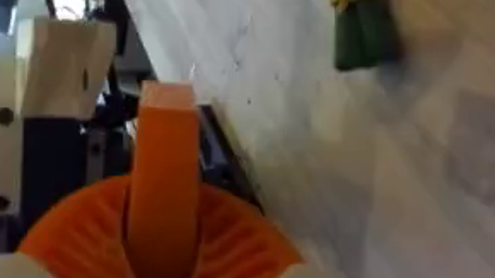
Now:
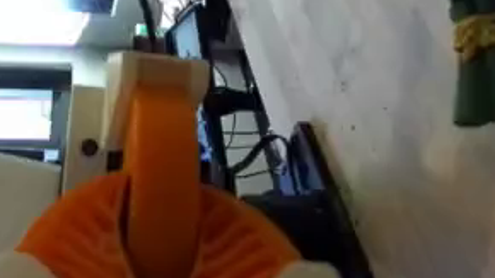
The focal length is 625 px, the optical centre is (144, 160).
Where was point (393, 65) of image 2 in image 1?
[281, 38]
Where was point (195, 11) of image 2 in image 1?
[94, 17]
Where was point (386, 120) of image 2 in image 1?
[278, 88]
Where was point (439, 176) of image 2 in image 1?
[326, 129]
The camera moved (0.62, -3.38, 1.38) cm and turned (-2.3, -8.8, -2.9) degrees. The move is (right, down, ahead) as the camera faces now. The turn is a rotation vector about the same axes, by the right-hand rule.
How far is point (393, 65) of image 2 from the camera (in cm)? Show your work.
In image 1: (281, 38)
Lens distortion: small
Corrected for the turn = (281, 38) rotated by (2.3, 8.8, 2.9) degrees = (395, 15)
Shift in y = 15 − 65 = -50 px
Pixels from centre = 15 − 160 = -145 px
Depth = (focal length × move down − pixels from centre × move ahead) / shift = (625 × (-3.38) − (-145) × 1.38) / (-50) = (-2112.5 − (-200.1)) / (-50) = -1912.4 / (-50) = 38.2 cm
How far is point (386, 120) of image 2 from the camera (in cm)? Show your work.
In image 1: (278, 88)
Lens distortion: small
Corrected for the turn = (278, 88) rotated by (2.3, 8.8, 2.9) degrees = (388, 68)
Shift in y = 68 − 120 = -52 px
Pixels from centre = 68 − 160 = -92 px
Depth = (focal length × move down − pixels from centre × move ahead) / shift = (625 × (-3.38) − (-92) × 1.38) / (-52) = (-2112.5 − (-126.96)) / (-52) = -1985.54 / (-52) = 38.2 cm
